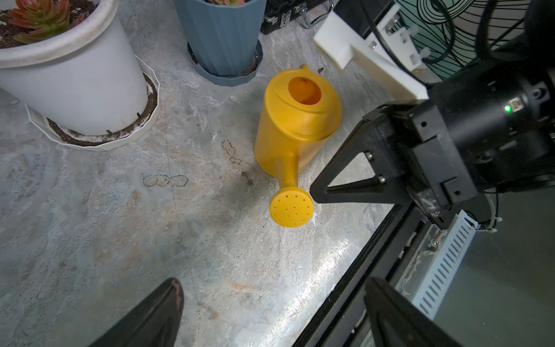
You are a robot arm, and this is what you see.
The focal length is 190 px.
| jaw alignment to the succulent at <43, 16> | Left 9.4 inches, then up 5.4 inches. |
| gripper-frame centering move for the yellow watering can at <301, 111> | Right 1.1 inches, then up 2.1 inches. |
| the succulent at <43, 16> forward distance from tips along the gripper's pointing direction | 7.4 inches. |
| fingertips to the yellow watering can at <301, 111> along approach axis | 5.7 inches. |
